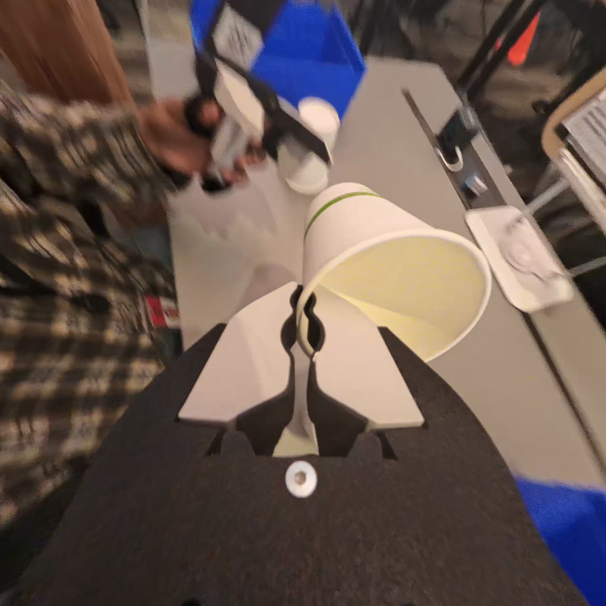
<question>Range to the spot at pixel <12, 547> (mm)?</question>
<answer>approximately 273 millimetres</answer>
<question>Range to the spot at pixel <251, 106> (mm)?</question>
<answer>approximately 182 millimetres</answer>
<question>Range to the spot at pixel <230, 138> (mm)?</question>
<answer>approximately 246 millimetres</answer>
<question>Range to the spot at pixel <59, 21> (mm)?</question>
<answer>approximately 491 millimetres</answer>
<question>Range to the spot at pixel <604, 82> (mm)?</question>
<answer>approximately 355 millimetres</answer>
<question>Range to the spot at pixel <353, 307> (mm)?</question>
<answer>approximately 106 millimetres</answer>
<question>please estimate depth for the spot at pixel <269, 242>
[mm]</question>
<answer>approximately 416 millimetres</answer>
